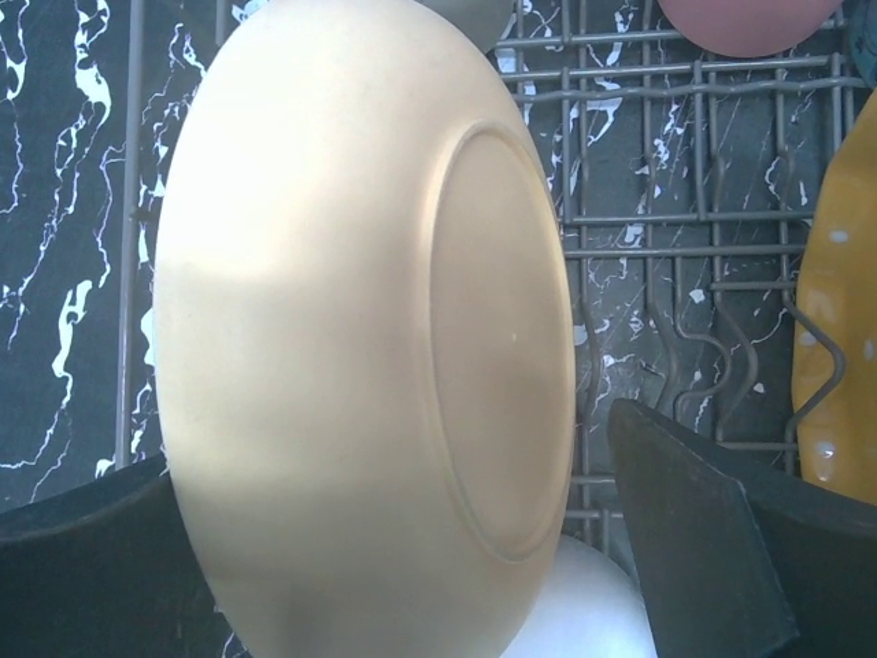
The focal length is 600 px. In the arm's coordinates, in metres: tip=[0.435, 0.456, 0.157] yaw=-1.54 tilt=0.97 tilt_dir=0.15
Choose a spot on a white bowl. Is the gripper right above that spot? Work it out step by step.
White bowl: at (366, 348)
Going straight down, the gripper lands at: (447, 411)
Offset right in the picture ≈ -0.003 m
Offset up in the picture ≈ 0.011 m
Picture right, in the arm's axes = (cos(yaw), sin(yaw)) = (cos(-1.54), sin(-1.54)) = (0.031, -1.000)
Picture up, in the arm's axes = (-sin(yaw), cos(yaw)) = (1.000, 0.031)
Move = offset right * picture right + offset up * picture up = -0.003 * (0.031, -1.000) + 0.011 * (1.000, 0.031) = (0.011, 0.003) m
Goal = tip + move = (0.435, 0.456) + (0.011, 0.003) = (0.446, 0.459) m
Distance to move = sqrt(0.011^2 + 0.003^2) = 0.011 m
Lined up (within 0.02 m)? 0.011 < 0.02, so yes
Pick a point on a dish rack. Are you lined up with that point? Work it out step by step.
Dish rack: at (689, 137)
Going straight down, the gripper lands at: (447, 411)
Offset right in the picture ≈ 0.091 m
Offset up in the picture ≈ 0.119 m
Picture right, in the arm's axes = (cos(yaw), sin(yaw)) = (cos(-1.54), sin(-1.54)) = (0.031, -1.000)
Picture up, in the arm's axes = (-sin(yaw), cos(yaw)) = (1.000, 0.031)
Move = offset right * picture right + offset up * picture up = 0.091 * (0.031, -1.000) + 0.119 * (1.000, 0.031) = (0.122, -0.087) m
Goal = tip + move = (0.435, 0.456) + (0.122, -0.087) = (0.557, 0.369) m
Distance to move = sqrt(0.122^2 + (-0.087)^2) = 0.150 m
Lined up (within 0.02 m)? 0.150 >= 0.02, so no
